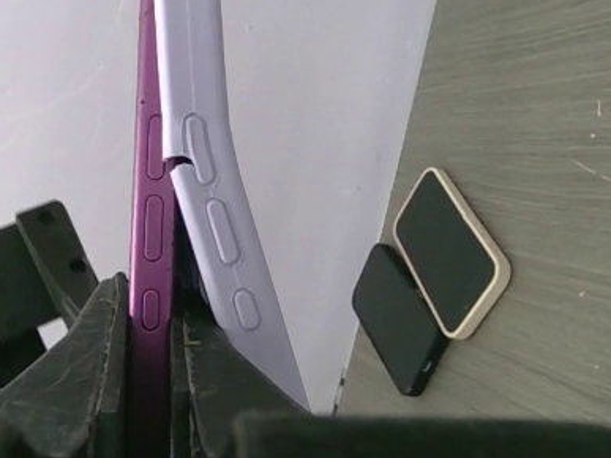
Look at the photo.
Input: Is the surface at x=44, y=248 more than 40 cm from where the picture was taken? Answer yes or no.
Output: no
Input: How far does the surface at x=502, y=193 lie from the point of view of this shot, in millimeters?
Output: 546 mm
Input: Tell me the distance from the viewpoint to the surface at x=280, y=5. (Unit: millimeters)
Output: 731 mm
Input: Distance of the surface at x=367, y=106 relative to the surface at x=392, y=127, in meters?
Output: 0.037 m
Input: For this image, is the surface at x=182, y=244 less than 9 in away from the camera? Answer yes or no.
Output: yes
